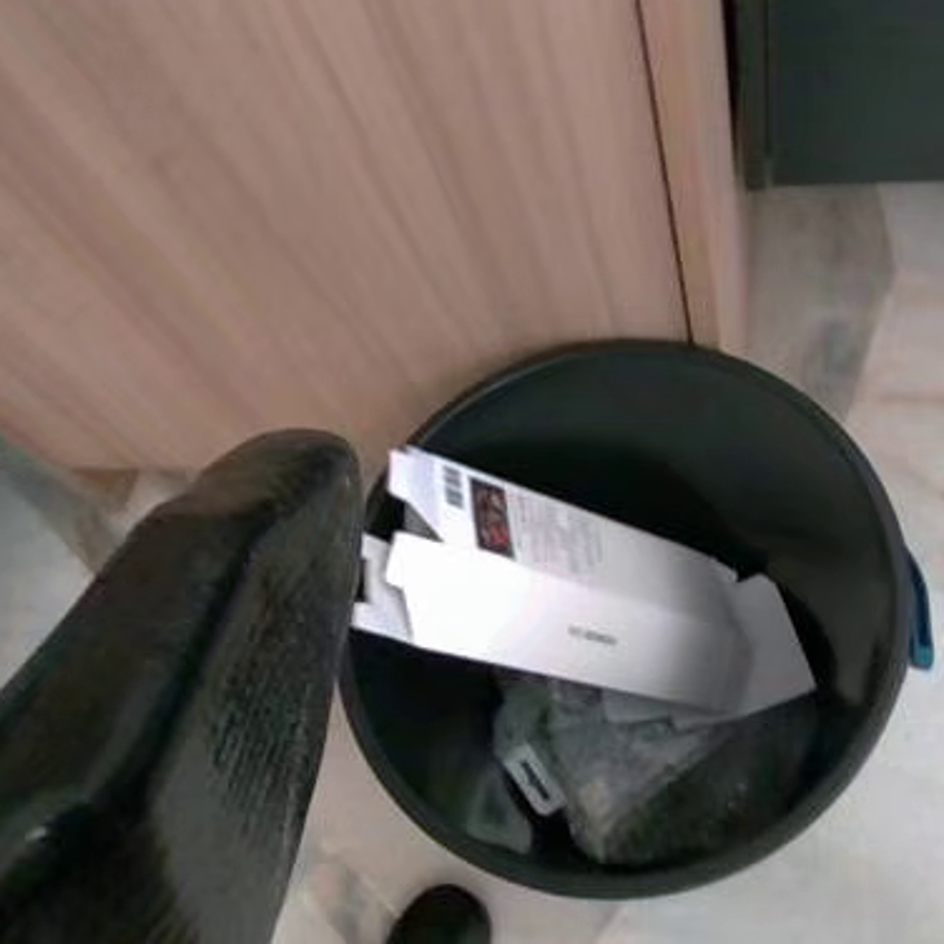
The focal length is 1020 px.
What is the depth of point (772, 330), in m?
0.874
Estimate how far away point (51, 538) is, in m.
0.894
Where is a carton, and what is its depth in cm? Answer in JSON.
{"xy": [568, 606], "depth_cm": 57.3}
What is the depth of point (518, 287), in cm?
58.5
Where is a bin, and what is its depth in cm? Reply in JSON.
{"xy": [882, 576], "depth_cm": 50.3}
